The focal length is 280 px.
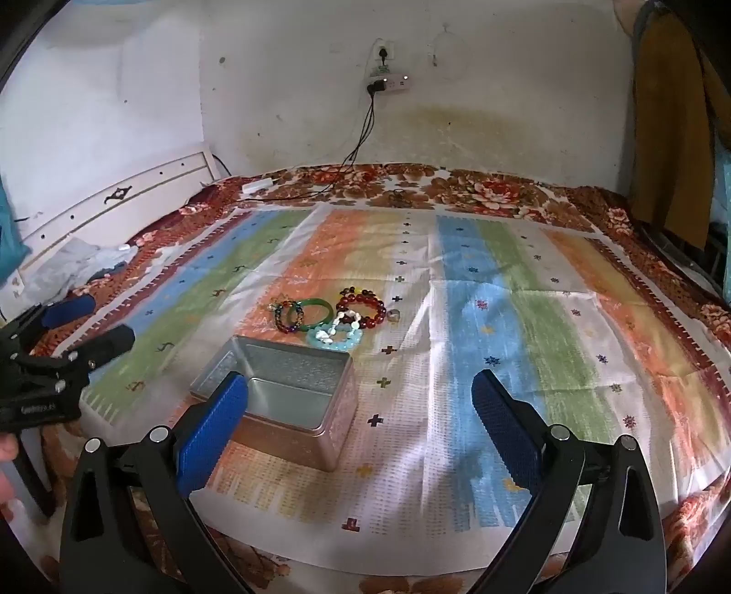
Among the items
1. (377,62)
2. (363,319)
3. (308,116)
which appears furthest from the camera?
(308,116)

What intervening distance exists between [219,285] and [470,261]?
50.8 centimetres

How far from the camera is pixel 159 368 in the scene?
312 millimetres

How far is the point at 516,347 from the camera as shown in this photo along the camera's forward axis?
0.343 metres

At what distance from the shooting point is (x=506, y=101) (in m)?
0.801

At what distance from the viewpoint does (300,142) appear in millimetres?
1100

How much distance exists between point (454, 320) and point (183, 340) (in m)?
0.412

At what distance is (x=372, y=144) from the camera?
41.14 inches

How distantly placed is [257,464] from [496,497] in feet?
0.720

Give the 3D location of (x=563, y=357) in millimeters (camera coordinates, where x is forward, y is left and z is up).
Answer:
(315, -277, -81)

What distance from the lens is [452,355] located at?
342mm

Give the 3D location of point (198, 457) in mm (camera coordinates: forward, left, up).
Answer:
(64, 50, -48)

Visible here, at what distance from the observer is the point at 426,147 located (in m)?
1.004

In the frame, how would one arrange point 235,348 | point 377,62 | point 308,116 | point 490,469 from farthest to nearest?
point 308,116 → point 377,62 → point 235,348 → point 490,469

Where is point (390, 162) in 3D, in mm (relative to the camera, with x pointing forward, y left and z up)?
(1072, -110, 570)

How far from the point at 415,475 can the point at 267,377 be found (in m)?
0.195

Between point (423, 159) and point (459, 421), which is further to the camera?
point (423, 159)

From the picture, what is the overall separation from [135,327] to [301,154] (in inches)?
40.87

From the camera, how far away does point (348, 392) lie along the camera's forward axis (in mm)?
245

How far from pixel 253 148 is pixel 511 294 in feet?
4.243

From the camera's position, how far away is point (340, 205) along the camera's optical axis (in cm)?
87.4

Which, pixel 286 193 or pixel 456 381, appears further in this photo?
pixel 286 193

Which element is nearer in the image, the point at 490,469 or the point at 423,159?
the point at 490,469
